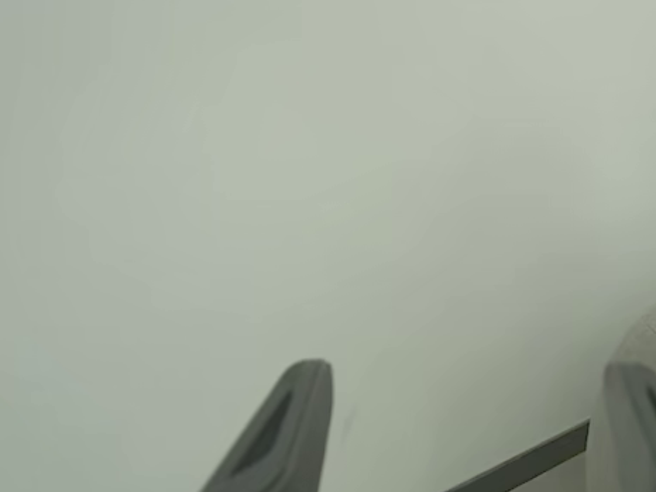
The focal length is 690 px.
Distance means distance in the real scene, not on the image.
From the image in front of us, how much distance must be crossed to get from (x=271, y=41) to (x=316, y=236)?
6.96 inches

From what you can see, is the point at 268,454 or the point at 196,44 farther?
the point at 196,44

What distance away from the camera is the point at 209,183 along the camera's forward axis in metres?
0.622

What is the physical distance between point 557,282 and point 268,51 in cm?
43.5

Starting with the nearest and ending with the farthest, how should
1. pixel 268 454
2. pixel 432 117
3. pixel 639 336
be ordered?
1. pixel 268 454
2. pixel 639 336
3. pixel 432 117

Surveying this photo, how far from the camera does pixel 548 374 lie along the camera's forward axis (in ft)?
2.778

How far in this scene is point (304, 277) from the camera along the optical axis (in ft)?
2.224

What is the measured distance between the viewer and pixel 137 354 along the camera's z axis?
0.637 metres

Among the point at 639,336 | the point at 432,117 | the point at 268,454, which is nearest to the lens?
the point at 268,454

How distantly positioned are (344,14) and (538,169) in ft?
0.909

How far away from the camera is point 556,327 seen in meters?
0.830

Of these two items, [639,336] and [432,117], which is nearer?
[639,336]

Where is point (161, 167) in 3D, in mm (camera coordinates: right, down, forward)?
(-130, -63, 605)

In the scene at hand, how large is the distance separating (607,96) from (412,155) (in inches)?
10.39

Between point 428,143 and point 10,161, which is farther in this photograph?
point 428,143

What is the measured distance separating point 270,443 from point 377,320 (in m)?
0.640

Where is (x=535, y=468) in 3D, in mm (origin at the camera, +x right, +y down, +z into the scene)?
(273, 298, 873)

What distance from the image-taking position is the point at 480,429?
2.703 ft

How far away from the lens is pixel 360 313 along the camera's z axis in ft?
2.337

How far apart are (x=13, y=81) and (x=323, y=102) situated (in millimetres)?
235

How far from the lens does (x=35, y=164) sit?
1.873 ft

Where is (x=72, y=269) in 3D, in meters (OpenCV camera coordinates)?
(-0.197, 0.020, 0.601)

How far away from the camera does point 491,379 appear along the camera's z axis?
807 mm
